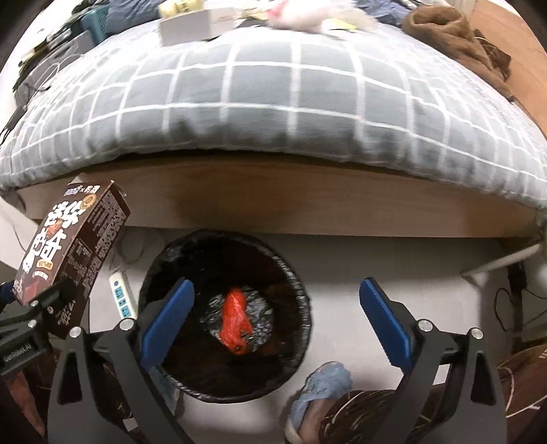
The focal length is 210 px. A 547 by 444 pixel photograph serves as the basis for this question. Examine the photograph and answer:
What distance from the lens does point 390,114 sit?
13.3cm

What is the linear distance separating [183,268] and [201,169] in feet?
0.73

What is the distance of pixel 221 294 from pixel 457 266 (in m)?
0.81

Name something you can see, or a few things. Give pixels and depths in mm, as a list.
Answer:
- trash bin (300,291): 304 mm
- bed (274,101): 133 mm
- red plastic bag (235,318): 395 mm
- power strip (120,296): 494 mm

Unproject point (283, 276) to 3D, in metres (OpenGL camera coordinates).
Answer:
(0.015, -0.085, -0.326)

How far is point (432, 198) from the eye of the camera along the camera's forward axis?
226 millimetres

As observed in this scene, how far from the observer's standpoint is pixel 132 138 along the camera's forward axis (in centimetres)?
13.9

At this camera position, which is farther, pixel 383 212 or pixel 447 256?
pixel 447 256

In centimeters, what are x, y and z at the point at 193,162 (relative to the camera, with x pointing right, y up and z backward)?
(-8.1, 6.0, -19.8)

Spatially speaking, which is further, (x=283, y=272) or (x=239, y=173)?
(x=283, y=272)

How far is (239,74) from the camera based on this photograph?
12.7cm

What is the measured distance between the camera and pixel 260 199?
25.9cm

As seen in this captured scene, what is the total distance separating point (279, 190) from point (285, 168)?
1.63 inches

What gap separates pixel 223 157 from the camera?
19.6 cm

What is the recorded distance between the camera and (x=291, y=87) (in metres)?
0.13

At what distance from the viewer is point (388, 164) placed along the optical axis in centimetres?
16.6

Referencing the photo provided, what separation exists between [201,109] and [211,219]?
200mm

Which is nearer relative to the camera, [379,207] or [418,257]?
[379,207]
